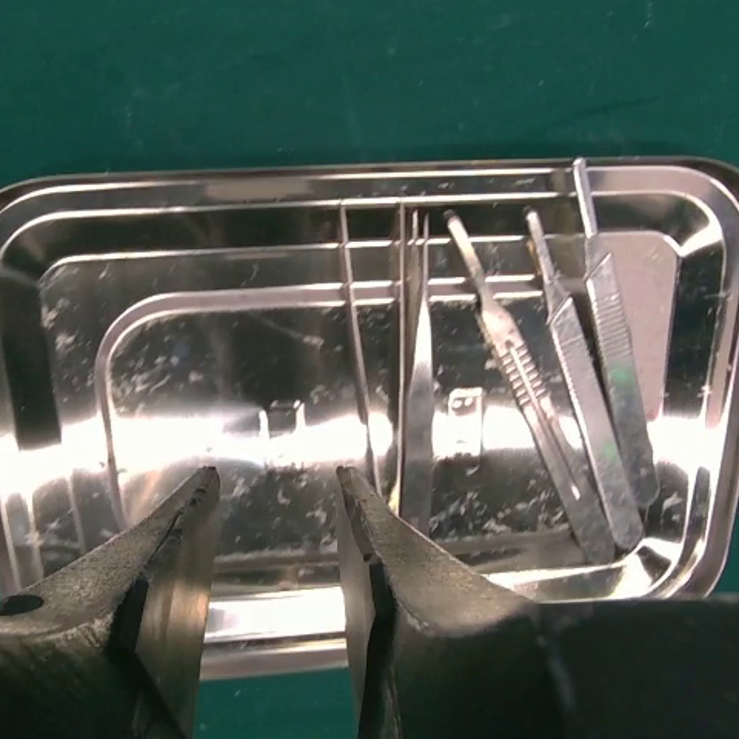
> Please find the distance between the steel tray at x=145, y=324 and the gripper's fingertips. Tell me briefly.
About 67 mm.
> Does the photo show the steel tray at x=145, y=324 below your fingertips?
No.
